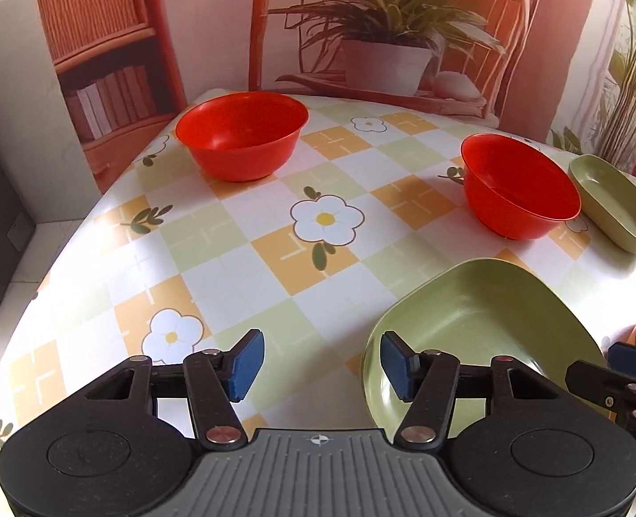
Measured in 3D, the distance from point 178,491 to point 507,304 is 0.204 meters.
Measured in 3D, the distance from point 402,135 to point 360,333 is 0.251 meters.
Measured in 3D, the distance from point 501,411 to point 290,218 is 0.216 meters.
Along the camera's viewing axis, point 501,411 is 0.061 meters out.
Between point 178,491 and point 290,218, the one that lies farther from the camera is point 290,218.
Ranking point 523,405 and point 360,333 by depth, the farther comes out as point 360,333.
